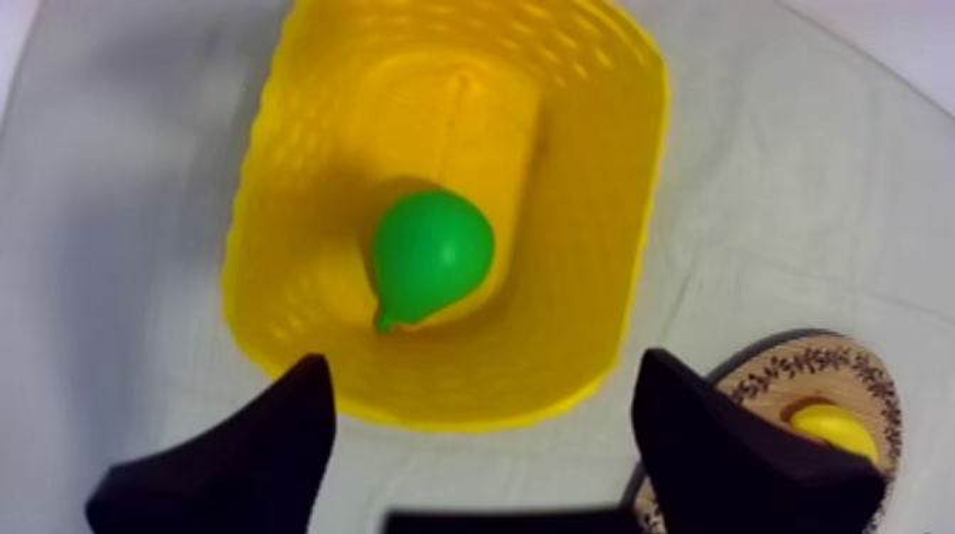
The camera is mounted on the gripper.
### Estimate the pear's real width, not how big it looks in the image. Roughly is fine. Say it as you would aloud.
seven centimetres

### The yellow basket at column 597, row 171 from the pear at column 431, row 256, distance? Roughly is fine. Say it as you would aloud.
ten centimetres

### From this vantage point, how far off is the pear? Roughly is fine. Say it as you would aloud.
twenty-nine centimetres

